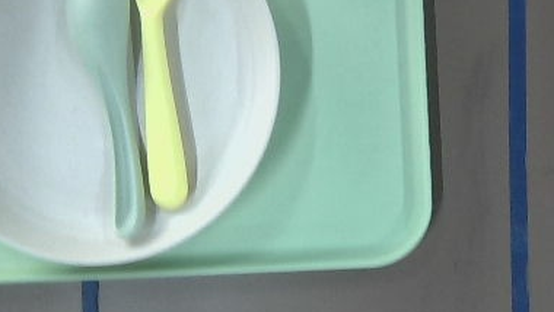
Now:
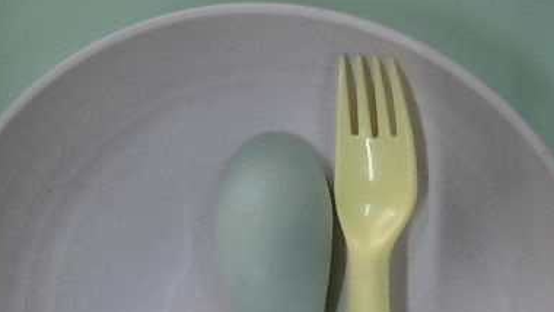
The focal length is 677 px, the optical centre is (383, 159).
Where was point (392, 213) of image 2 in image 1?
out of view
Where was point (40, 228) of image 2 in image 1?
out of view
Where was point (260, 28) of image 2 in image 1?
out of view
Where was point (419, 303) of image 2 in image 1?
[186, 49]
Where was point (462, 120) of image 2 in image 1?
out of view
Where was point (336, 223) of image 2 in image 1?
[133, 3]
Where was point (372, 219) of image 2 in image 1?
out of view
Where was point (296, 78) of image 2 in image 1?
out of view
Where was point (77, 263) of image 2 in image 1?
out of view
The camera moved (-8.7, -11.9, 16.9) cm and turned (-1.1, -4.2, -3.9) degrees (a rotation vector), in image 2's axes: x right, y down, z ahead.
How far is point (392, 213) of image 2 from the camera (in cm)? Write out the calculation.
Match in image 1: out of view, so can't triangulate
Depth by eye ~ 19.9 cm
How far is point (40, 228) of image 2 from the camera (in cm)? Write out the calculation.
Match in image 1: out of view, so can't triangulate
Depth by eye ~ 20.9 cm
